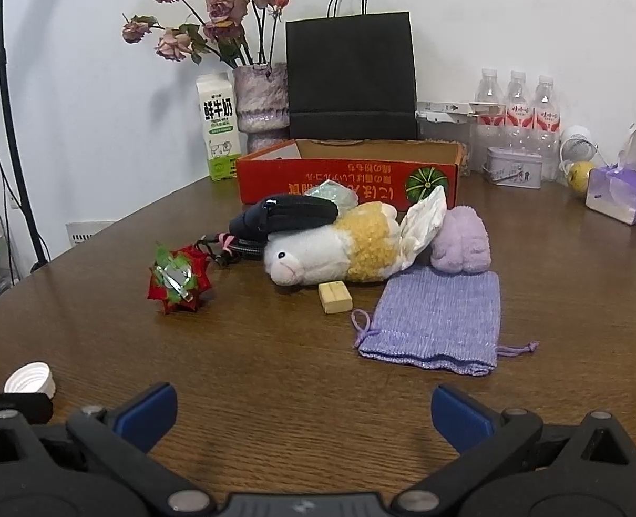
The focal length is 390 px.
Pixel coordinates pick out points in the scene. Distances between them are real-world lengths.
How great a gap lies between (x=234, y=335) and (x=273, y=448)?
0.114m

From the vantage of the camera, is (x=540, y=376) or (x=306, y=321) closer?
(x=540, y=376)

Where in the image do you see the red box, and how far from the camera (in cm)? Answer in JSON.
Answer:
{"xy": [347, 173], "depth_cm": 52.9}

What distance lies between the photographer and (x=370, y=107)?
27.98 inches

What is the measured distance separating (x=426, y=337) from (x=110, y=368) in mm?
230

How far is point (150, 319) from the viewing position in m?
0.314

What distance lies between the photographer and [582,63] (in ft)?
2.026

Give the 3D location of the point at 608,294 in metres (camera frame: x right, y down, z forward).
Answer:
(0.283, 0.027, 0.301)

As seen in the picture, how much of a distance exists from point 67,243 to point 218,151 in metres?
0.938

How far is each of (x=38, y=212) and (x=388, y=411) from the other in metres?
1.628

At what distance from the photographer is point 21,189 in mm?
754

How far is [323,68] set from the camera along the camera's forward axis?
0.707m

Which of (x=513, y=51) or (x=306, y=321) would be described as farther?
(x=513, y=51)

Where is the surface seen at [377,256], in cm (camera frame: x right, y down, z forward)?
(4.9, -0.2, 31.8)

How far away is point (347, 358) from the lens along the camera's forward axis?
25.4 cm

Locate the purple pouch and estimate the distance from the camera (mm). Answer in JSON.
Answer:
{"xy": [436, 328], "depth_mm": 267}

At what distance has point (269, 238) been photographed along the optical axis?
1.166 feet

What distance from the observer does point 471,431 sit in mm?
96

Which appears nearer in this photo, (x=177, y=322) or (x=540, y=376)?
(x=540, y=376)
